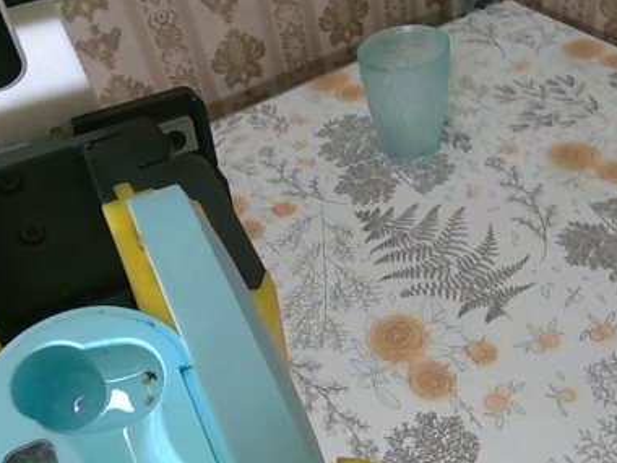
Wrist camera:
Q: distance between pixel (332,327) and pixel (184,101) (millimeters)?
311
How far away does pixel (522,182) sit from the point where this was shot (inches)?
21.0
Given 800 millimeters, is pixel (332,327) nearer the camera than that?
Yes
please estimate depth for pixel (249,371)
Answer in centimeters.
7.1
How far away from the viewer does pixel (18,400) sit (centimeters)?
10.3
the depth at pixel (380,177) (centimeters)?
57.2
